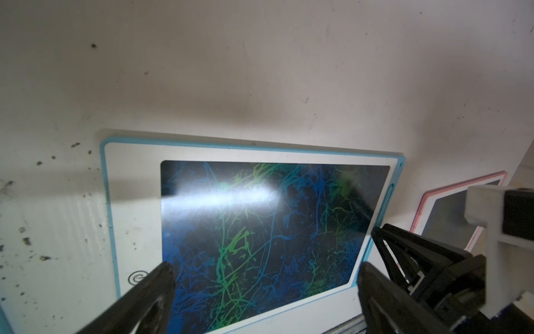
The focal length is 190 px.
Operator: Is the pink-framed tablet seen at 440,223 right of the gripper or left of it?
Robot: Pretty sure it's right.
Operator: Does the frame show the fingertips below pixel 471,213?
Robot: Yes.
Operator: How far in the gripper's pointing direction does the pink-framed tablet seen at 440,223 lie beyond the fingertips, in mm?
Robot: Roughly 197 millimetres ahead of the tips.
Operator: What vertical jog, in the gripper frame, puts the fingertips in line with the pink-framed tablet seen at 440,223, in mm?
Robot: The gripper should go 152 millimetres down.
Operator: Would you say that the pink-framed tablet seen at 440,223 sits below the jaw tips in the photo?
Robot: No.
